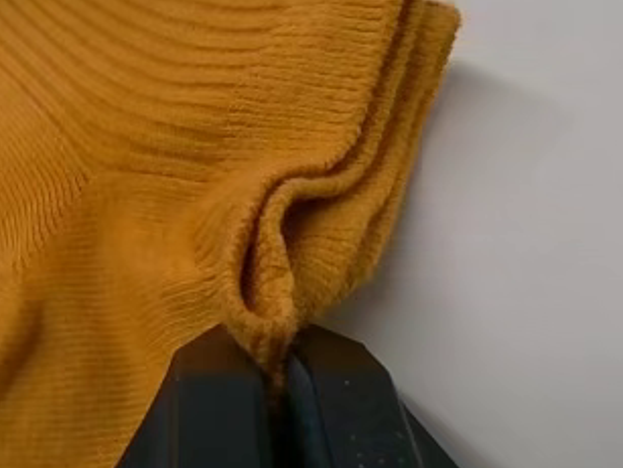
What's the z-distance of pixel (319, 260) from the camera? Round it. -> About 0.10 m.
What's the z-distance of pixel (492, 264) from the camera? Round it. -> About 0.10 m.
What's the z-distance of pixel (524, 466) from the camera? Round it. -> About 0.09 m.
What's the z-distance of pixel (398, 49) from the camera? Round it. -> About 0.11 m.
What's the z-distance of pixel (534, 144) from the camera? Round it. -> About 0.11 m.
